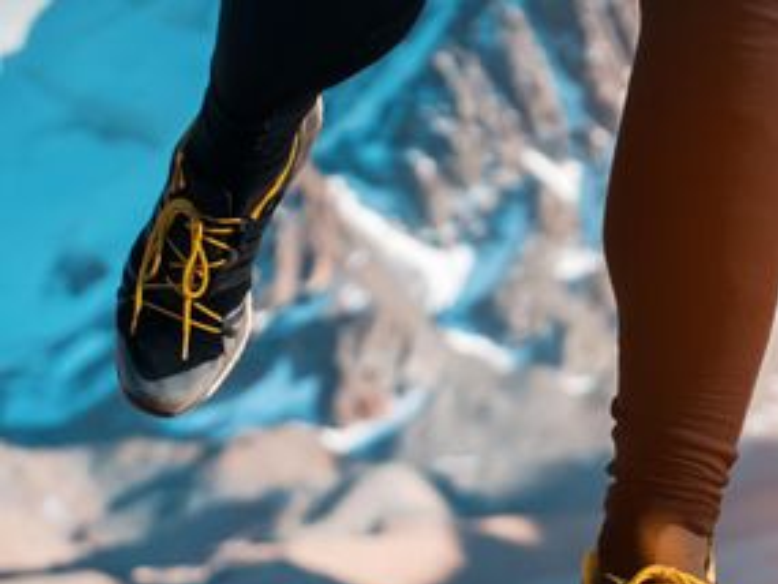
Distance of the raised hiking shoe located at (x=197, y=279) from the lens?
A. 2.1 meters
B. 0.8 meters
C. 1.3 meters
D. 3.6 meters
A
Give me the range from the camera to the point at (x=757, y=315).
A. 1.9 meters
B. 0.3 meters
C. 1.0 meters
D. 0.5 meters
A
Less than 3.7 meters from the camera: is that where the point at (x=730, y=345) is?
A. No
B. Yes
B
how far away is the point at (x=730, y=345) from the raised hiking shoe located at (x=197, y=279)
A. 0.5 meters
B. 0.3 meters
C. 1.7 meters
D. 0.9 meters
A
The point at (x=279, y=25) — depth?
A. 3.8 meters
B. 7.5 meters
C. 1.0 meters
D. 1.9 meters
D
How far into the scene is the point at (x=689, y=468), counting from the camera?
A. 0.9 meters
B. 4.0 meters
C. 0.4 meters
D. 1.9 meters
D
